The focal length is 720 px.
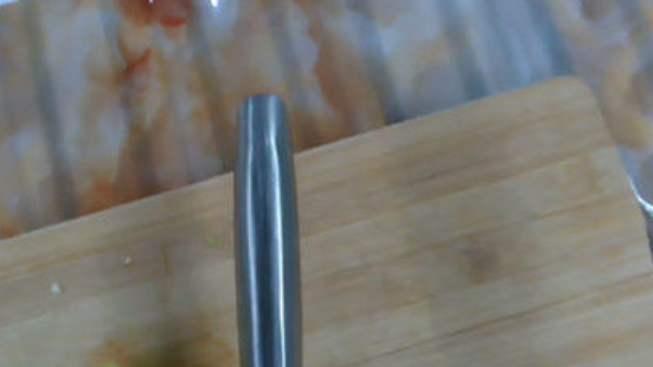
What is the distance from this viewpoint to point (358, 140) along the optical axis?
328mm

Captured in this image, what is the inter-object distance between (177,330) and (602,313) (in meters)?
0.177

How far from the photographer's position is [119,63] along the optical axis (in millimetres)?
360

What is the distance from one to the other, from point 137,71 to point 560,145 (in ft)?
0.663

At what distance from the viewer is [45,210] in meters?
0.341

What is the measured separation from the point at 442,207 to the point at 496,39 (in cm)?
9.3

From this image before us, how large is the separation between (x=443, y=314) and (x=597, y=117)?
0.361ft

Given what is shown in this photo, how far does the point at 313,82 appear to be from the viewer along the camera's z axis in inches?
13.93

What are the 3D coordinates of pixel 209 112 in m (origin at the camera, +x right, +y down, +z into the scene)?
(-0.057, -0.034, 0.352)

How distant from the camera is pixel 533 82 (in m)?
0.350

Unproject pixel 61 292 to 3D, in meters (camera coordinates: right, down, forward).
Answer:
(-0.117, 0.048, 0.312)

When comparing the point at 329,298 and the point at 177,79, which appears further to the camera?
the point at 177,79

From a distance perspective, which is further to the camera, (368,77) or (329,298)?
(368,77)

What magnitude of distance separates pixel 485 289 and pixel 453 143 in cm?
6.6

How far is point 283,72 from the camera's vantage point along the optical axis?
1.168 feet

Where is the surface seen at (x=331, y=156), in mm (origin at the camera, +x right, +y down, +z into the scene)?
(2, -12, 326)

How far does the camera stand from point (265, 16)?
36.4 cm

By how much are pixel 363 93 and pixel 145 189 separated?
0.374ft

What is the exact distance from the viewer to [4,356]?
1.000 ft

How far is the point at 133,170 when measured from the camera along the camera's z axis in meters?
0.345

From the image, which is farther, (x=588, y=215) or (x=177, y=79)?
(x=177, y=79)
